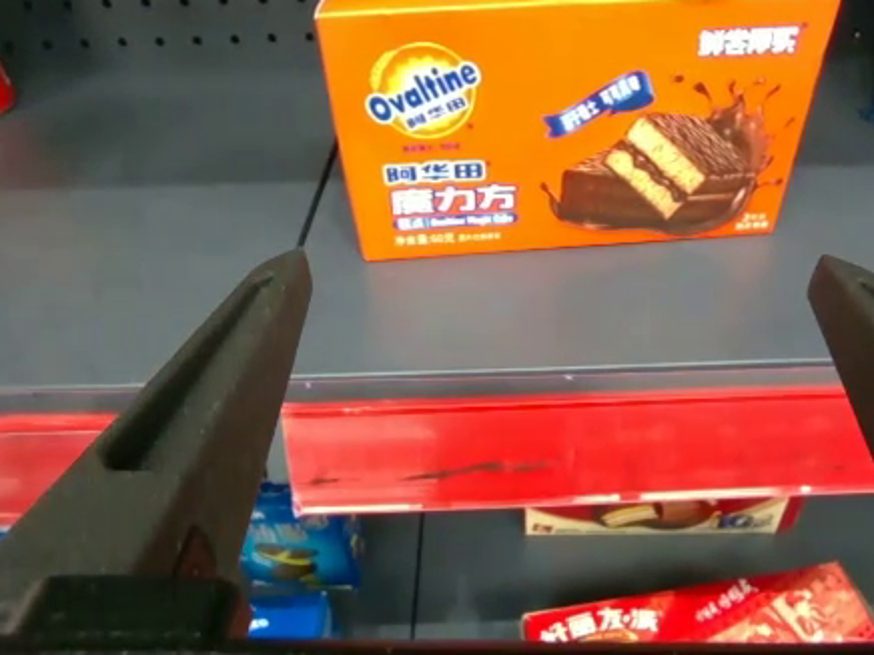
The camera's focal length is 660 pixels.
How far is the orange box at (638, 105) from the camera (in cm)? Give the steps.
Real size ≈ 17.6 cm
Endpoints: (334, 121), (813, 97)
Size in pixels = √((813 − 334)² + (121 − 97)²) = 480 px
Distance from the camera = focal length × real size ÷ size in pixels = 660 × 17.6 ÷ 480 = 24.2 cm
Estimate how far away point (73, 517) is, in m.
0.067
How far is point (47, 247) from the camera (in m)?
0.288
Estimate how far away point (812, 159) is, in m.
0.337
